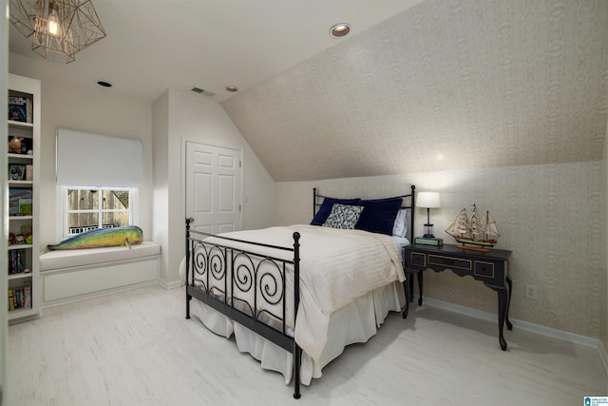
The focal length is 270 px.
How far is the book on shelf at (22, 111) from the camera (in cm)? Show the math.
Edges: (20, 96), (20, 122)
Actual span ~ 25.1 cm
Apparent span = 122 - 96 = 26 px
Distance from the camera = focal length * actual span / apparent span = 270 * 25.1 / 26 = 260.7 cm
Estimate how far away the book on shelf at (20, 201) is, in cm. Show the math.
Edges: (20, 187), (20, 215)
Actual span ~ 28.0 cm
Apparent span = 215 - 187 = 28 px
Distance from the camera = focal length * actual span / apparent span = 270 * 28.0 / 28 = 270.0 cm
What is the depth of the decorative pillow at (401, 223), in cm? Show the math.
Edges: (403, 209), (399, 237)
Actual span ~ 33.7 cm
Apparent span = sqrt((403 - 399)**2 + (237 - 209)**2) = 28 px
Distance from the camera = focal length * actual span / apparent span = 270 * 33.7 / 28 = 325.0 cm
